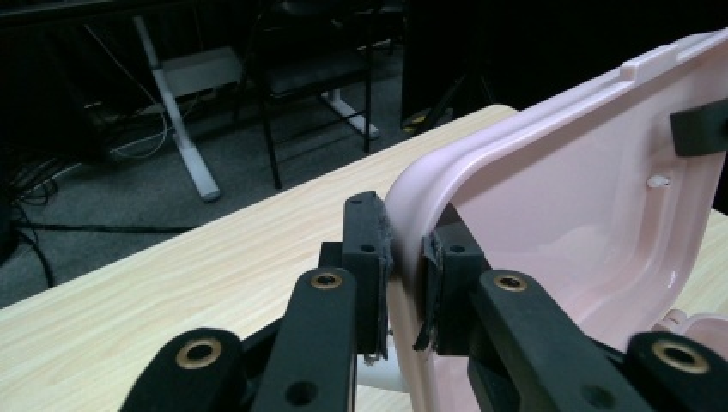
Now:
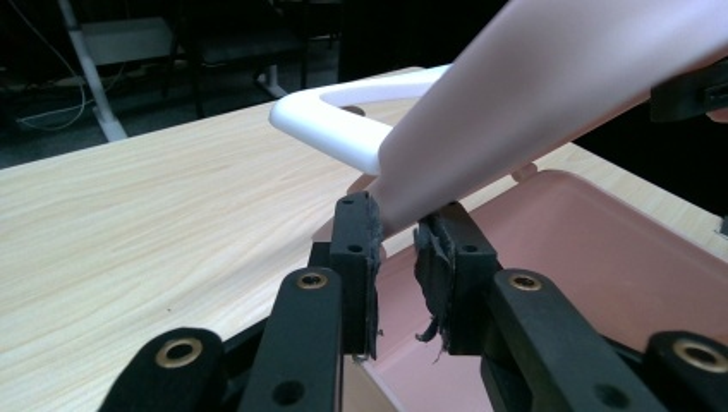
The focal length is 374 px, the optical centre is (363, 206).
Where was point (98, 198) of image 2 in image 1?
[191, 299]
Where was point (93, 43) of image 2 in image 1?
[172, 77]
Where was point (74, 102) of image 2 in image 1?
[158, 129]
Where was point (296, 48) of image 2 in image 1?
[360, 70]
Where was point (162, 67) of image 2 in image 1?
[231, 89]
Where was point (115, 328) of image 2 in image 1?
out of view
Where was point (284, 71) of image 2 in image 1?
[346, 83]
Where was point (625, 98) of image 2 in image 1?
moved
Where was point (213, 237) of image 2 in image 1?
hidden
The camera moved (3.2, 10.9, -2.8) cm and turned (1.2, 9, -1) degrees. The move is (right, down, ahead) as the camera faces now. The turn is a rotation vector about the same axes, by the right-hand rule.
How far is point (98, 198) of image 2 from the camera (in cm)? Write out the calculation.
In image 1: (191, 299)
Lens distortion: small
With the camera's turn undone = (191, 299) rotated by (-1.2, -9, 1) degrees = (110, 313)
Disparity in y = 313 - 198 = 115 px
Pixels from centre = 313 - 206 = 107 px
Depth = (focal length * move down - pixels from centre * move ahead) / disparity = (374 * 10.9 - 107 * (-2.8)) / 115 = (4076.6 - (-299.6)) / 115 = 4376.2 / 115 = 38.1 cm
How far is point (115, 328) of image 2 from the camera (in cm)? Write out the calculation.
In image 1: out of view, so can't triangulate
Depth ≈ 27.8 cm
